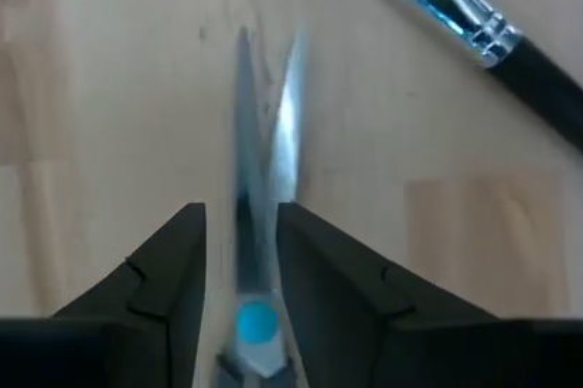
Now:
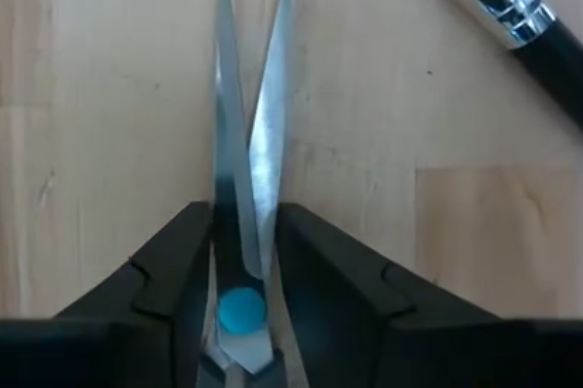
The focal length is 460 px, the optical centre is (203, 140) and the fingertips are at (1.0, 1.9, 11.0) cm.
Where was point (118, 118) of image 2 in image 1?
[135, 162]
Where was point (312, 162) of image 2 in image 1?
[309, 182]
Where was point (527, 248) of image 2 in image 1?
[515, 245]
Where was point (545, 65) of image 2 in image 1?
[518, 79]
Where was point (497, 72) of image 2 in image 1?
[476, 90]
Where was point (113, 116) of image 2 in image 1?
[131, 161]
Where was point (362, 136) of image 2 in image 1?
[354, 156]
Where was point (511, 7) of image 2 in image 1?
[481, 30]
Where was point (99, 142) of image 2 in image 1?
[120, 184]
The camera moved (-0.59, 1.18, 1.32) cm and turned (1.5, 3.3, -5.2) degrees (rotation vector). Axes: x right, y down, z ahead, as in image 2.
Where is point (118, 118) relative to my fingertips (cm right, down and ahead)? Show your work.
Match in image 1: (135, 162)
Lens distortion: small
Corrected for the turn = (135, 162) rotated by (-1.5, -3.3, 5.2) degrees = (105, 167)
Parallax in y = 167 - 118 = 49 px
Pixels from centre = 167 - 140 = 27 px
Depth = (focal length × move down - pixels from centre × move ahead) / parallax = (460 × 1.18 - 27 × 1.32) / 49 = (542.8 - 35.64) / 49 = 507.16 / 49 = 10.4 cm
Right of the camera = (x - centre x) × depth / focal length = (118 - 203) × 10.4 / 460 = -1.9 cm
Down from the camera = (y - centre y) × depth / focal length = (118 - 140) × 10.4 / 460 = -0.5 cm
Offset = (right, down, depth) - fingertips = (-1.9, -0.5, 10.4) - (1.0, 1.9, 11.0) = (-2.9, -2.4, -0.6) cm
Would closing now pinch that exact spot? no
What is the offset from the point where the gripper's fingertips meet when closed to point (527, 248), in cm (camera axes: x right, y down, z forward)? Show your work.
Match in image 1: (515, 245)
Lens distortion: small
Corrected for the turn = (515, 245) rotated by (-1.5, -3.3, 5.2) degrees = (469, 280)
Parallax in x = 469 - 527 = -58 px
Pixels from centre = 469 - 203 = 266 px
Depth = (focal length × move right - pixels from centre × move ahead) / parallax = (460 × (-0.59) - 266 × 1.32) / (-58) = (-271.4 - 351.12) / (-58) = -622.52 / (-58) = 10.7 cm
Right of the camera = (x - centre x) × depth / focal length = (527 - 203) × 10.7 / 460 = 7.5 cm
Down from the camera = (y - centre y) × depth / focal length = (248 - 140) × 10.7 / 460 = 2.5 cm
Offset = (right, down, depth) - fingertips = (7.5, 2.5, 10.7) - (1.0, 1.9, 11.0) = (6.5, 0.6, -0.3) cm
Would closing now pinch that exact spot? no
